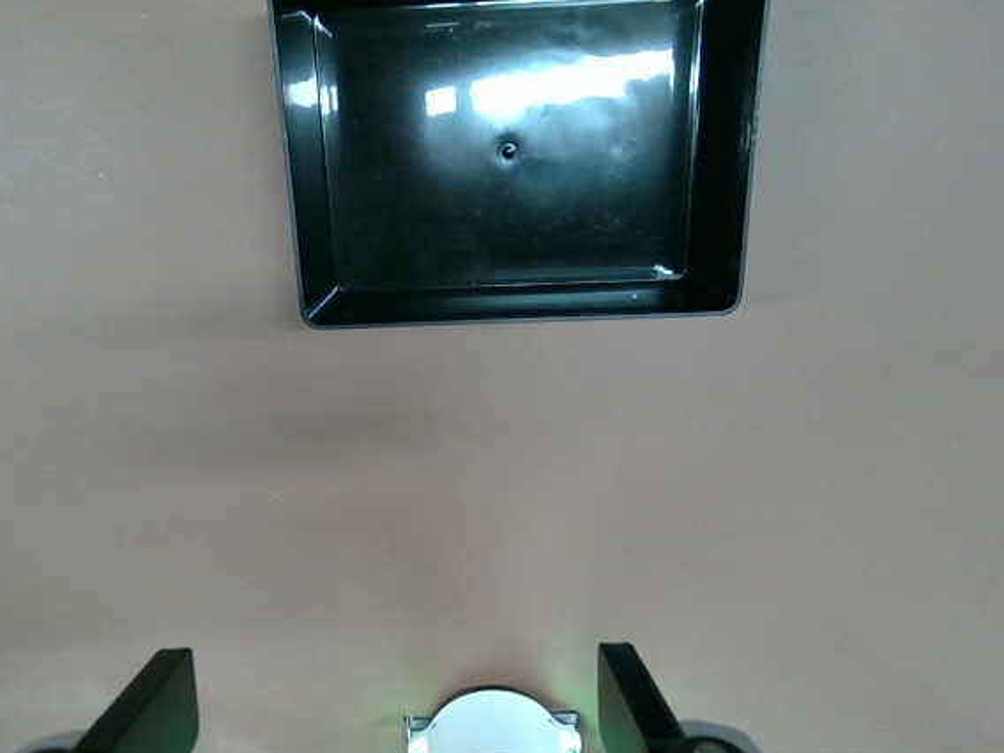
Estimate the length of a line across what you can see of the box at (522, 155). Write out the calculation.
Real span ≈ 33.7 cm
Edges: (287, 155), (753, 155)
Apparent span = 753 - 287 = 466 px
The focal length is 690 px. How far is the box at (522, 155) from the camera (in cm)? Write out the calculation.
Depth = focal length × real span / apparent span = 690 × 33.7 / 466 = 49.9 cm
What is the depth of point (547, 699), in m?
0.744
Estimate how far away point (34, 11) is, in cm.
54.1
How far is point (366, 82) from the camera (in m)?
0.551
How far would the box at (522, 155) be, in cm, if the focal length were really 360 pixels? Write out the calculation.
Depth = focal length × real span / apparent span = 360 × 33.7 / 466 = 26.0 cm
